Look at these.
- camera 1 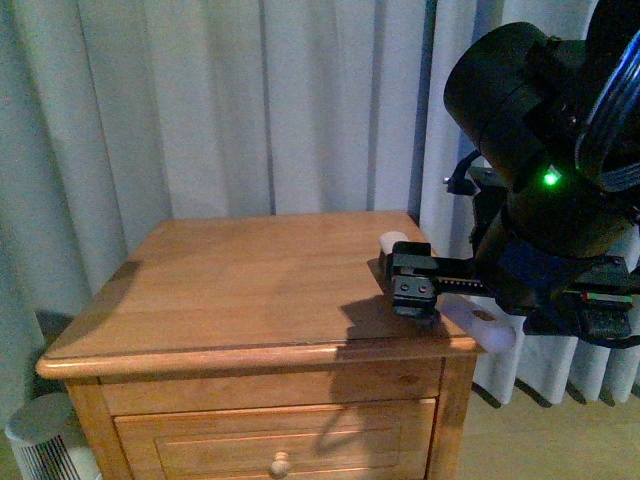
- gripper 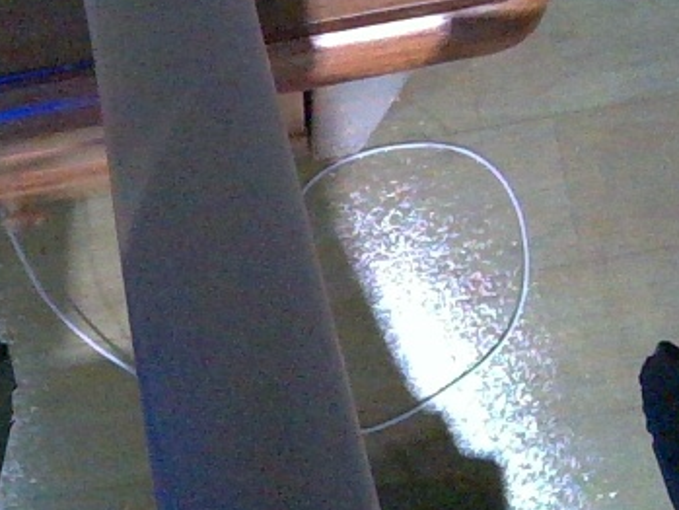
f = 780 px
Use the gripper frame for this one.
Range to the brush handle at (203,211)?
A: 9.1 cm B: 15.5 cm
A
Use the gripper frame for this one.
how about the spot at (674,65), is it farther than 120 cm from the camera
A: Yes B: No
B
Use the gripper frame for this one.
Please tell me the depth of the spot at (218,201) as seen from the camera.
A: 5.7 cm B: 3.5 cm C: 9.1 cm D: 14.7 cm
C
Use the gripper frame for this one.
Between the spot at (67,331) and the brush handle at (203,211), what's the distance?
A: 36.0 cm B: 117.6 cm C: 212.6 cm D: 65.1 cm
D
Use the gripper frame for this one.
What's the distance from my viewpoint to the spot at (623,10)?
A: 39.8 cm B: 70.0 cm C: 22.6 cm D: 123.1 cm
B
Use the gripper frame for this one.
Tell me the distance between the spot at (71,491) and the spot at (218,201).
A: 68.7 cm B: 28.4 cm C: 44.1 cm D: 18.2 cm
A
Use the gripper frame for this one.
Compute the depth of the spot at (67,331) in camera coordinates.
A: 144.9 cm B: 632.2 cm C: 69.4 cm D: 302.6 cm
C
